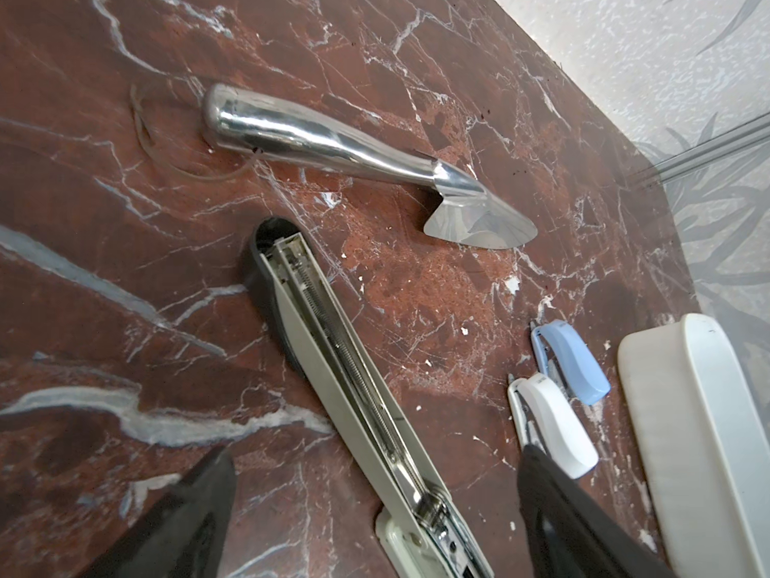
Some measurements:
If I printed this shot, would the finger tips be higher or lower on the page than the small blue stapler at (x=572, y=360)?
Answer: lower
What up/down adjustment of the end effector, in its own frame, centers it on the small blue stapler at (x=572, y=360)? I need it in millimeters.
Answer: 86 down
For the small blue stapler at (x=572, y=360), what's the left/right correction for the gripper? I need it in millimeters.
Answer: 150 right
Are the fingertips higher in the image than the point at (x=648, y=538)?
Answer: yes
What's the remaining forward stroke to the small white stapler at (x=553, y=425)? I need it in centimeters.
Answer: 9.4
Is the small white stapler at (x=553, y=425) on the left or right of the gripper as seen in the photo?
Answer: right
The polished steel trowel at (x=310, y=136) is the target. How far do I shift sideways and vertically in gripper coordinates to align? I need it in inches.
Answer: 1.2 left, 2.5 up
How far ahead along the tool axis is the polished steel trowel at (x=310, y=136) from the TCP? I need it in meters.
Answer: 0.119
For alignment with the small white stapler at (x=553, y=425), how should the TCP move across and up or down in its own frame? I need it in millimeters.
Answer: 116 right, 96 down
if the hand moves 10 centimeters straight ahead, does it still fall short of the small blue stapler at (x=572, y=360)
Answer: yes
